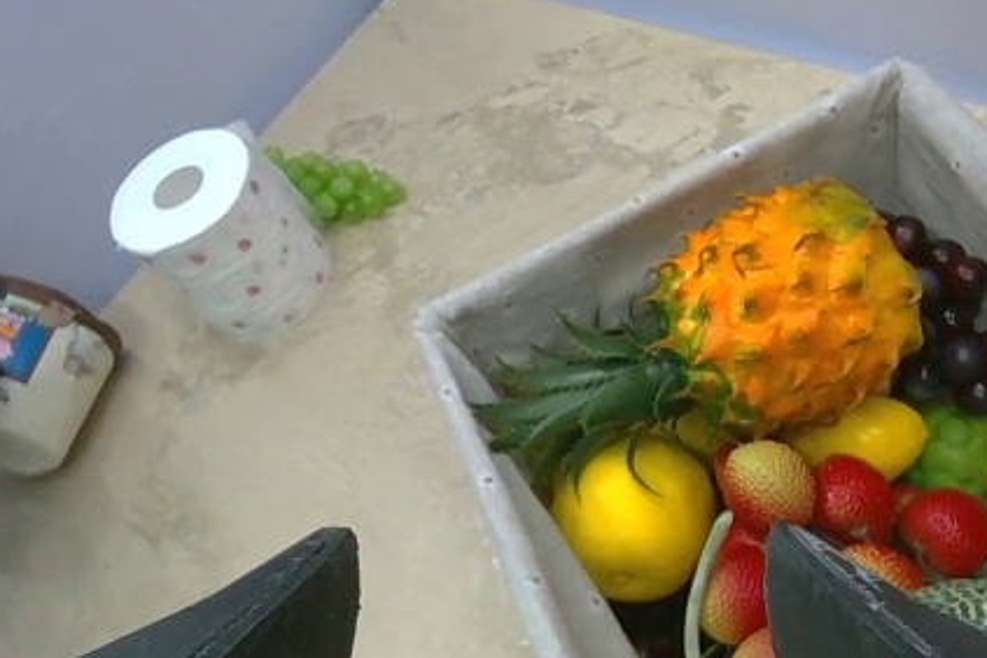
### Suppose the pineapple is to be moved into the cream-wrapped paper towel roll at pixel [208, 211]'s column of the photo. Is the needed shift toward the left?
yes

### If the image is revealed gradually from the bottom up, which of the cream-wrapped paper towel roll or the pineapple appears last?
the cream-wrapped paper towel roll

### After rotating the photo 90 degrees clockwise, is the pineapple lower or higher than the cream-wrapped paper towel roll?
lower

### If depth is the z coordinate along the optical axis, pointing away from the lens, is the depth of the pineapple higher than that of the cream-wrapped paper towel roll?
no

